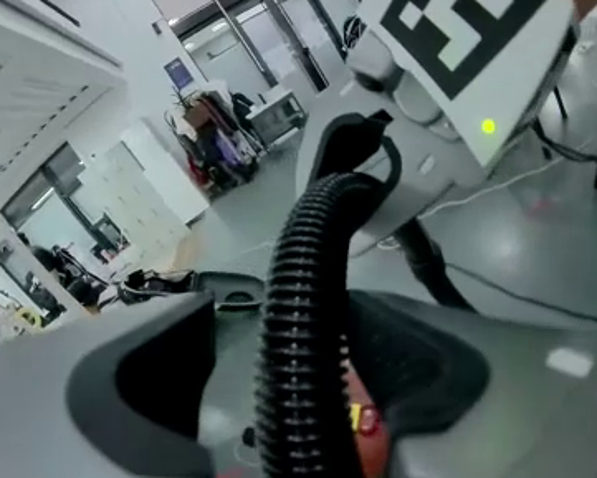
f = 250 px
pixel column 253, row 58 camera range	3.46 m
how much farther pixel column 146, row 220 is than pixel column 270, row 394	3.42 m
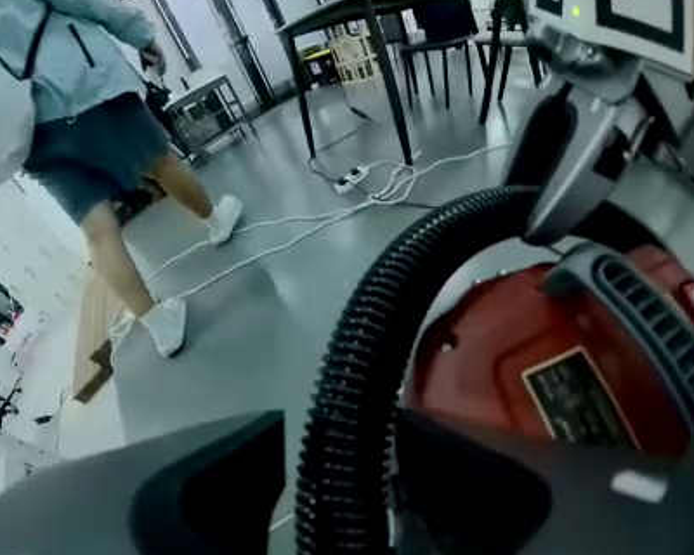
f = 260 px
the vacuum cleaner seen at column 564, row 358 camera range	0.11 m
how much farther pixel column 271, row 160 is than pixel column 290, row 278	0.93 m
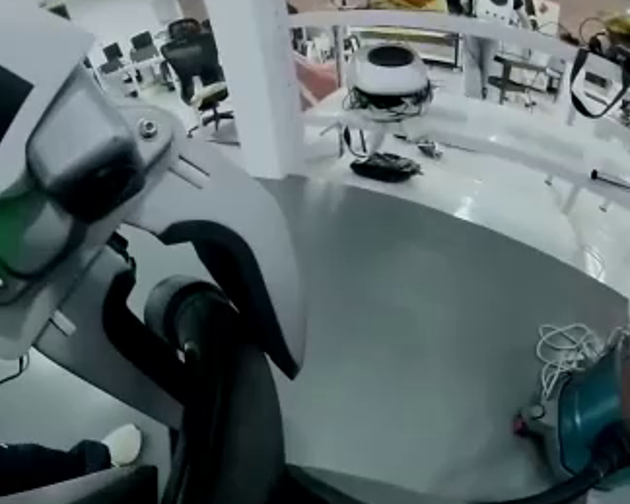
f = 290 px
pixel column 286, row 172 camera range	1.54 m
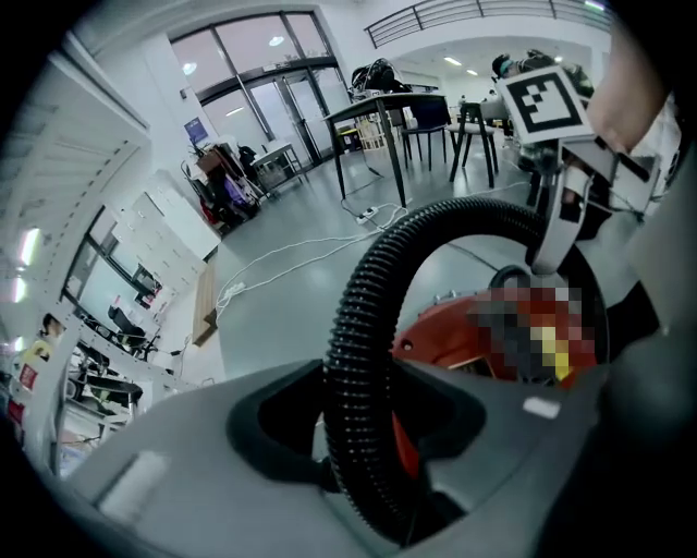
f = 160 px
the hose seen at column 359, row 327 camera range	0.09 m
